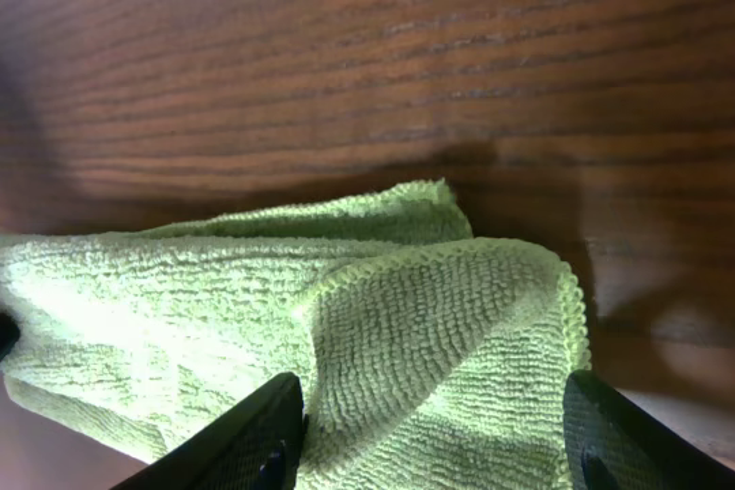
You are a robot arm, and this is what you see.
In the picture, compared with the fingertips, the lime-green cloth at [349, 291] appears higher.
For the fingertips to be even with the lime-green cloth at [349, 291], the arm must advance 0.8cm.
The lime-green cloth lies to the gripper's left.
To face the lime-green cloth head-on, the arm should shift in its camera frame up.
